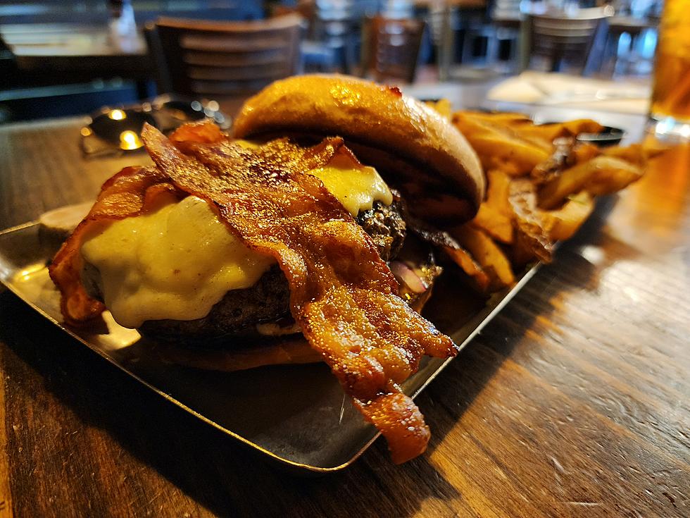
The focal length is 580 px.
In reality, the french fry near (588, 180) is 0.017 meters wide.
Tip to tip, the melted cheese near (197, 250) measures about 0.105 meters.
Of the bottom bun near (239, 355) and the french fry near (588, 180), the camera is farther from the french fry.
